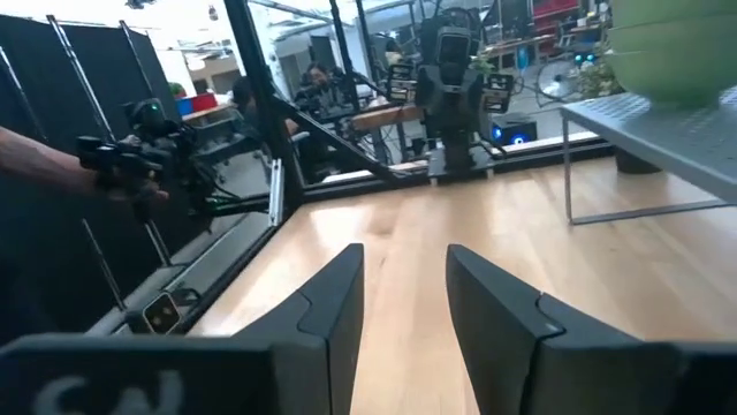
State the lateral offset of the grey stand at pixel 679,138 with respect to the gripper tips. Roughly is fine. 22 centimeters right
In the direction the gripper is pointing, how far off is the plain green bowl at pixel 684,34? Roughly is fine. ~24 centimeters
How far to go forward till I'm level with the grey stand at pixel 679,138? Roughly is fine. ~17 centimeters
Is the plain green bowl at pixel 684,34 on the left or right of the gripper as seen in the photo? right
